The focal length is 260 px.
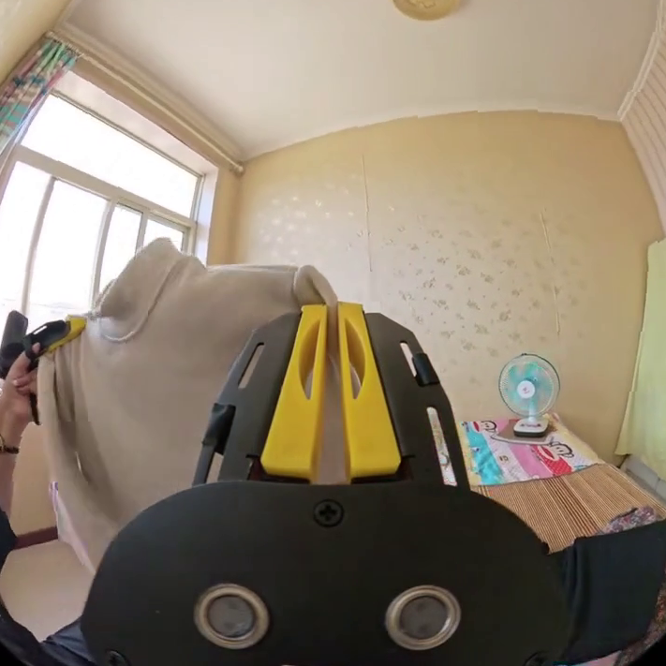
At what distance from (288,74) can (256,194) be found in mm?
1451

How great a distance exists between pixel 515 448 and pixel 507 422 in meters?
0.399

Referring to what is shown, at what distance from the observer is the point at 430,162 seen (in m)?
1.969

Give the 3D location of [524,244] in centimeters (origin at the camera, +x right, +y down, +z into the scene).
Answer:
(147.3, -64.6, 164.0)

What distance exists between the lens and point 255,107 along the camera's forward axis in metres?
2.157

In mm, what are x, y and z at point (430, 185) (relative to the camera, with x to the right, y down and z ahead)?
(853, -1265, 1969)

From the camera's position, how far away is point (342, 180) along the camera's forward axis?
2.352m

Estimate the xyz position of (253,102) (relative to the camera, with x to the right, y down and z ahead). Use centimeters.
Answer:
(-86.4, -246.0, 208.8)

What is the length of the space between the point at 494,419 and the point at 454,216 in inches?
63.27

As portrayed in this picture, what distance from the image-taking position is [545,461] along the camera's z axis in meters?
1.023

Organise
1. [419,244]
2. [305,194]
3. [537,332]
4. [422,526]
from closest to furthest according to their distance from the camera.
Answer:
[422,526] < [537,332] < [419,244] < [305,194]

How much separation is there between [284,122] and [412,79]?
1502 millimetres

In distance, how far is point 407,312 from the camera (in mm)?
2025

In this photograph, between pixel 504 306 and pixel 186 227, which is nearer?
pixel 504 306

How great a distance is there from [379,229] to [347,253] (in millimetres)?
357

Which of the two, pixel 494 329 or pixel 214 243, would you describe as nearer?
pixel 494 329

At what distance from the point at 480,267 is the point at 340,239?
1243 millimetres

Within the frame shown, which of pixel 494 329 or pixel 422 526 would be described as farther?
pixel 494 329

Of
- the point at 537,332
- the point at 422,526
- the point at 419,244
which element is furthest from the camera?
the point at 419,244

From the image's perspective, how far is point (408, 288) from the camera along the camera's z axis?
2029mm

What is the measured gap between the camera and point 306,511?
0.048 meters

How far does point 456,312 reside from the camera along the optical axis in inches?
73.39

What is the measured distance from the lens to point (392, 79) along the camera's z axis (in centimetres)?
169.7
